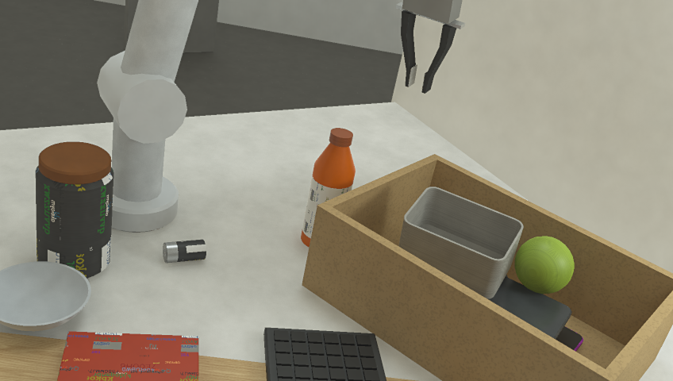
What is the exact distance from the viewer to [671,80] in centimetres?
103.6

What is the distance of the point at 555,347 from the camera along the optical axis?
75.0 cm

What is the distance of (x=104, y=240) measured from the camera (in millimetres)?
888

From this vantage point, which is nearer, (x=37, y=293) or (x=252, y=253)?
(x=37, y=293)

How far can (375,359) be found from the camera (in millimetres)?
846

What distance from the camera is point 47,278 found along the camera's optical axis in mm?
861

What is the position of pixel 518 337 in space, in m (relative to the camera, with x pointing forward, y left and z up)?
(0.773, -0.186, -0.151)

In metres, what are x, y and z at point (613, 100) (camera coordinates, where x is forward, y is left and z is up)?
(1.120, -0.410, 0.133)

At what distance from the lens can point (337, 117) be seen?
1.45 metres

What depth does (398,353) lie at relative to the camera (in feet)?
2.90

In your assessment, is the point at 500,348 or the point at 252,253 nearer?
the point at 500,348

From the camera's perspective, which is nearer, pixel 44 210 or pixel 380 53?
pixel 44 210

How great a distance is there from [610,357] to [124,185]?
65.6 cm

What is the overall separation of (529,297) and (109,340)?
1.607 feet

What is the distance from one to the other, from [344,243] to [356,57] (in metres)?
2.87

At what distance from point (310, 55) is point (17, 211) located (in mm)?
2689

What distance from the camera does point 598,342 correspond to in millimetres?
967
